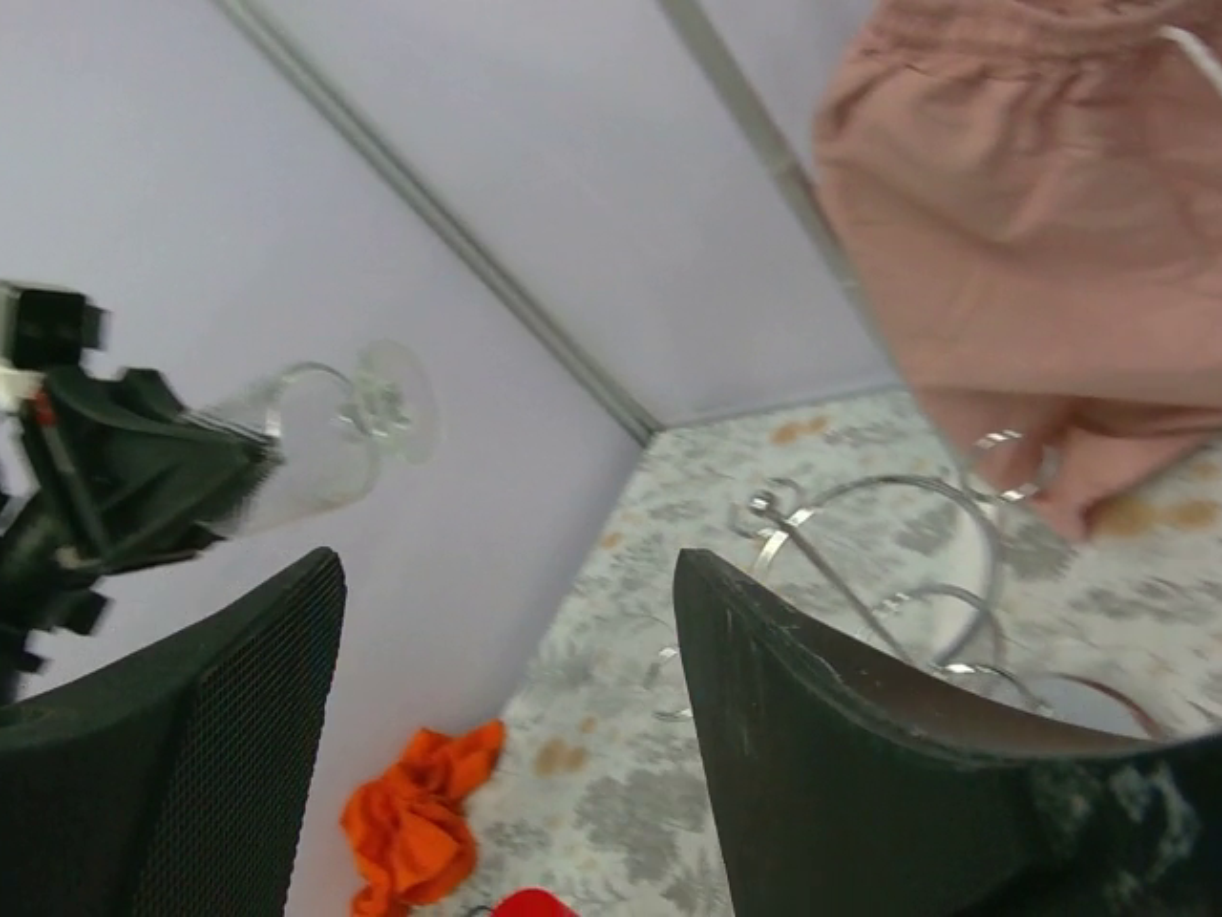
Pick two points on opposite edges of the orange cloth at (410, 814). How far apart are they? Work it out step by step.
True span: about 13.5 cm
Endpoints: (349, 801), (466, 827)
Span in the image = sqrt((466 - 349)^2 + (827 - 801)^2) = 120 px
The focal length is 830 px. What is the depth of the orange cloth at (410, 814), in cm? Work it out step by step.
Distance from the camera = focal length * true span / span in the image = 830 * 13.5 / 120 = 93.4 cm
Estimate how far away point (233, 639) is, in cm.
9.8
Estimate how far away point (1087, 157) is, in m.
0.430
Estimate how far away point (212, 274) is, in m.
0.890
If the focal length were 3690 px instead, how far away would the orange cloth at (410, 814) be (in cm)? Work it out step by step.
Distance from the camera = focal length * true span / span in the image = 3690 * 13.5 / 120 = 415.1 cm
